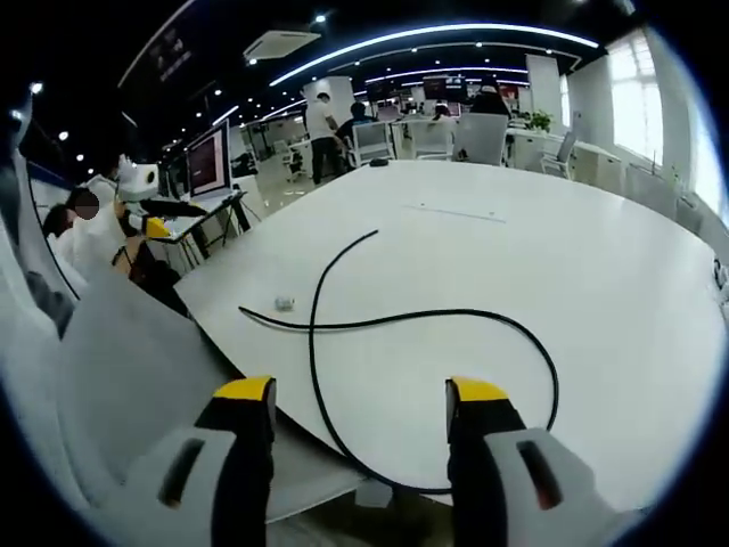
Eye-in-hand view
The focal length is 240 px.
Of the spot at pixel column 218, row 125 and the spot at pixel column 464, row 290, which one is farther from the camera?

spot at pixel column 218, row 125

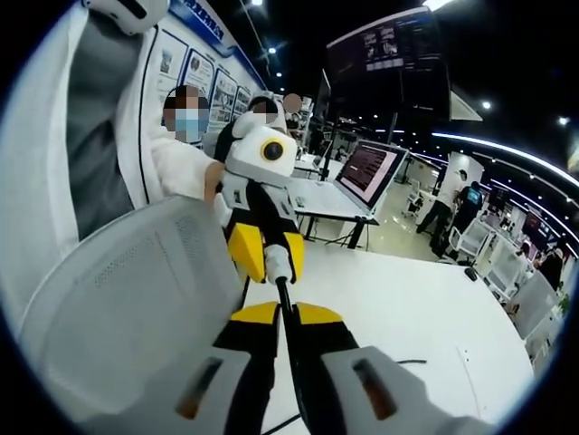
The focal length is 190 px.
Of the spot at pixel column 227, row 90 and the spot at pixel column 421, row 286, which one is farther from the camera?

spot at pixel column 227, row 90

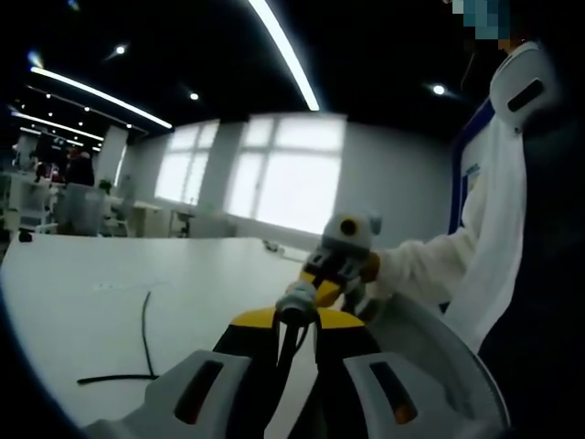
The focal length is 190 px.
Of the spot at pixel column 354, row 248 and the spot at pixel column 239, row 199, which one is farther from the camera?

spot at pixel column 239, row 199

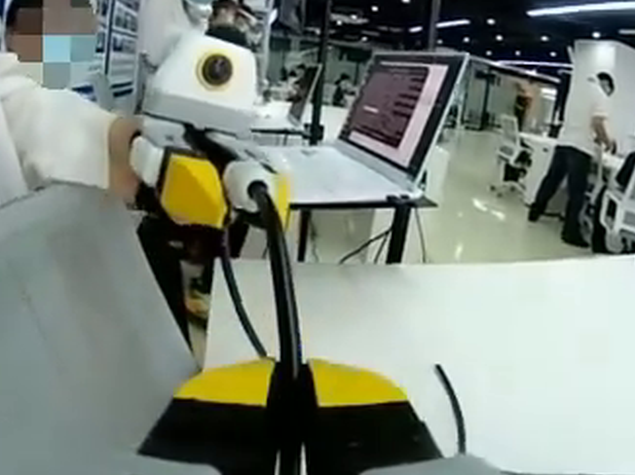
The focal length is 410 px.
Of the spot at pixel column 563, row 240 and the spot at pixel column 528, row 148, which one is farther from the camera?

spot at pixel column 528, row 148

